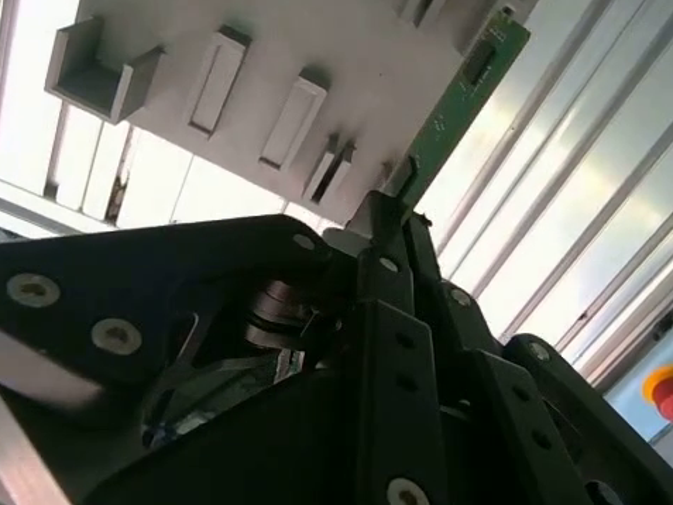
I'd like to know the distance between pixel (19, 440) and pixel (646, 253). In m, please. approximately 0.370 meters
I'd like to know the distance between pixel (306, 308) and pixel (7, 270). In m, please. approximately 0.056 meters
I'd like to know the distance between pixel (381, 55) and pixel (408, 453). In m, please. approximately 0.259 meters
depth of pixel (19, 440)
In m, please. approximately 0.070 meters
